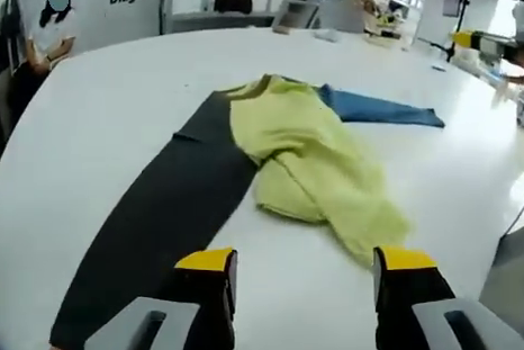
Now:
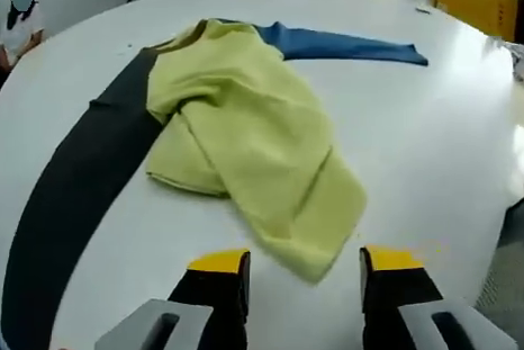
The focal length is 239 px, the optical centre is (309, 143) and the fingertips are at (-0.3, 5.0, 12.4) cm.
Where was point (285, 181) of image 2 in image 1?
[362, 214]
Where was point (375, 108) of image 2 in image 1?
[410, 165]
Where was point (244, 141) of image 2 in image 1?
[333, 186]
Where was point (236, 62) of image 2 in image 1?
[310, 122]
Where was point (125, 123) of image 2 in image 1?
[219, 158]
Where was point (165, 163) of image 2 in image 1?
[276, 198]
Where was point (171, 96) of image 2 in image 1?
[267, 145]
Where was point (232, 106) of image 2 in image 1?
[312, 157]
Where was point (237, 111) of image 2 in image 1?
[317, 162]
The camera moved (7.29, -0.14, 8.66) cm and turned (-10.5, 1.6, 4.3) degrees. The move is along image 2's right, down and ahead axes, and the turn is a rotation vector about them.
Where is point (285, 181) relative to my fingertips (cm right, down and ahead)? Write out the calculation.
In image 1: (362, 214)
Lens distortion: small
With the camera's turn undone = (362, 214) rotated by (10.5, -1.6, -4.3) degrees = (357, 164)
Shift in x = 357 - 285 = 72 px
Pixels from centre = 357 - 309 = 48 px
Depth = (focal length * move right - pixels from centre * move ahead) / shift = (239 * 7.29 - 48 * 8.66) / 72 = (1742.31 - 415.68) / 72 = 1326.63 / 72 = 18.4 cm
Right of the camera = (x - centre x) * depth / focal length = (285 - 309) * 18.4 / 239 = -1.8 cm
Down from the camera = (y - centre y) * depth / focal length = (181 - 143) * 18.4 / 239 = 2.9 cm
Offset = (right, down, depth) - fingertips = (-1.8, 2.9, 18.4) - (-0.3, 5.0, 12.4) = (-1.5, -2.1, 6.0) cm
Between the fingers? no
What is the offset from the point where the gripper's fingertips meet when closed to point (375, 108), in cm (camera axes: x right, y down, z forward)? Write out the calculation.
In image 1: (410, 165)
Lens distortion: too large to triangulate
Depth ≈ 27.4 cm
Right of the camera ≈ 7.8 cm
Down from the camera ≈ -4.2 cm
Offset = (right, down, depth) - fingertips = (7.8, -4.2, 27.4) - (-0.3, 5.0, 12.4) = (8.1, -9.2, 15.0) cm
Between the fingers? no
